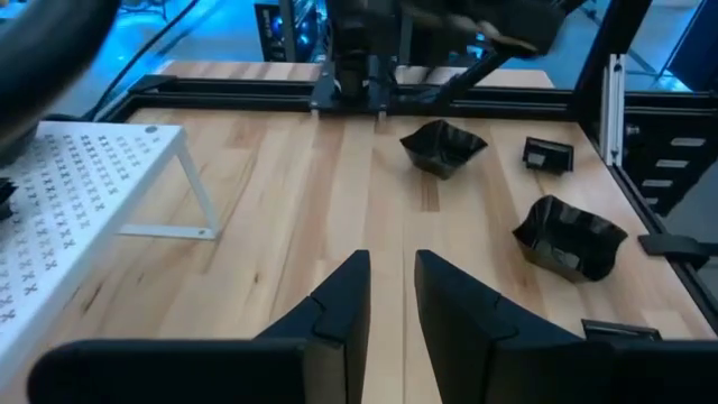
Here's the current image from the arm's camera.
Going 10 cm along the direction the fingers point: short of the glossy black leaf-shaped mini plate at pixel (x=569, y=239) still? -> Yes.
For the glossy black leaf-shaped mini plate at pixel (x=569, y=239), what's the left/right correction for the gripper? -> Right: 21 cm.
